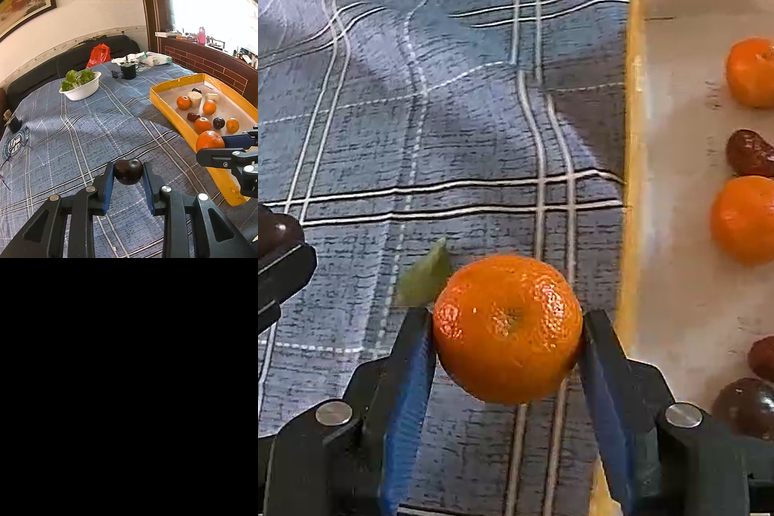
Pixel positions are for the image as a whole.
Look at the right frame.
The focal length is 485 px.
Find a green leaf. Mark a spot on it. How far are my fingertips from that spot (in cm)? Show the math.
Where the fingertips would meet: at (505, 329), depth ~ 12.9 cm
Green leaf: at (424, 274), depth ~ 22.7 cm
Ahead = object depth - fingertip depth = 22.7 - 12.9 = 9.8 cm
Right of the fingertips ~ -3.8 cm
Down from the fingertips ~ 0.1 cm
Total distance = sqrt(ahead**2 + right**2 + down**2) = sqrt(9.8**2 + (-3.8)**2 + 0.1**2) = 10.5 cm
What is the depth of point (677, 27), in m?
0.255
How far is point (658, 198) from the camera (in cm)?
20.8
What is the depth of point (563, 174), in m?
0.234
